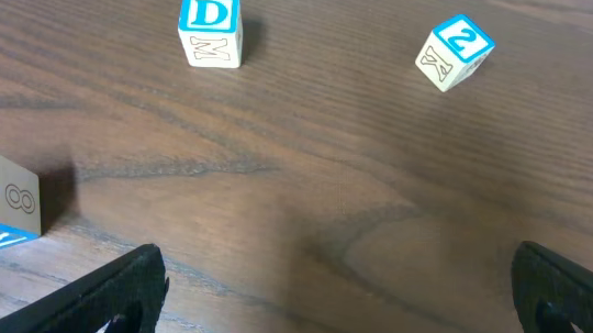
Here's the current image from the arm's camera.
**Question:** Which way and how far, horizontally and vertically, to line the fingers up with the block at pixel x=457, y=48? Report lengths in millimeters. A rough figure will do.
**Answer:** right by 70 millimetres / up by 34 millimetres

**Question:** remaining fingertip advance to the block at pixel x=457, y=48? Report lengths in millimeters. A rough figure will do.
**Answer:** 136 millimetres

